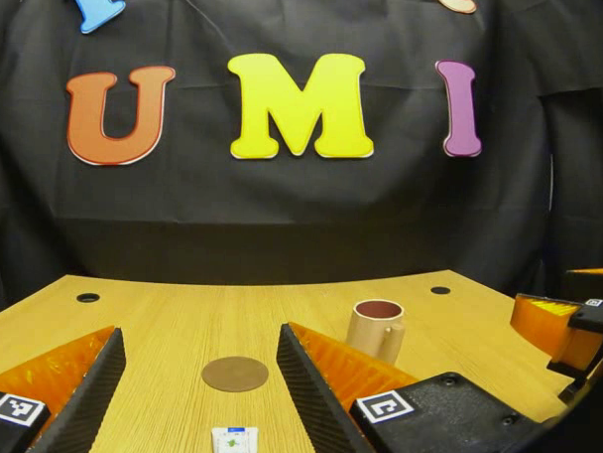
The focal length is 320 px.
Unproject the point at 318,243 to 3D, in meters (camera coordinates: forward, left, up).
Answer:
(0.741, -0.042, -0.046)

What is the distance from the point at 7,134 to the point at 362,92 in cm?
86.7

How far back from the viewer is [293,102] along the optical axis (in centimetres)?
68.3

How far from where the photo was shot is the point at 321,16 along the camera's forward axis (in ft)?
2.207

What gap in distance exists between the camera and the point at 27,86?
1.524ft

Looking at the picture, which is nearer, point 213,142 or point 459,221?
point 213,142

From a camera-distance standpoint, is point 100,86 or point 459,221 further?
point 459,221

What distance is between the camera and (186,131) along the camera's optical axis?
0.639 meters

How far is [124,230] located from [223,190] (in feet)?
0.814

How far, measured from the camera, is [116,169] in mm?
599

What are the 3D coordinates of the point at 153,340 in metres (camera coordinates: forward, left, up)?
(0.426, 0.215, -0.208)

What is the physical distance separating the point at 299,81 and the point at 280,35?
0.509ft

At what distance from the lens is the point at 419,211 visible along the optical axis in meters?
0.789

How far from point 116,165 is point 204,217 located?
9.52 inches

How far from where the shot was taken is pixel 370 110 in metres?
0.721

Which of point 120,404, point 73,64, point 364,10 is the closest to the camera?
point 120,404

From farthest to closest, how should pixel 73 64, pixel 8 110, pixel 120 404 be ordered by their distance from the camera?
1. pixel 73 64
2. pixel 8 110
3. pixel 120 404

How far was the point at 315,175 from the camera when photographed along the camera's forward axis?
70.8 centimetres

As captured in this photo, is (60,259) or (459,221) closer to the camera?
(60,259)

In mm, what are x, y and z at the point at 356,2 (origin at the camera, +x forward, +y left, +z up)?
(684, -220, 690)

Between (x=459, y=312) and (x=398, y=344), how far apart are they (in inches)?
11.79

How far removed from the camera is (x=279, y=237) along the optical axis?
0.714 metres

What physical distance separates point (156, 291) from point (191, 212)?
8.40 inches
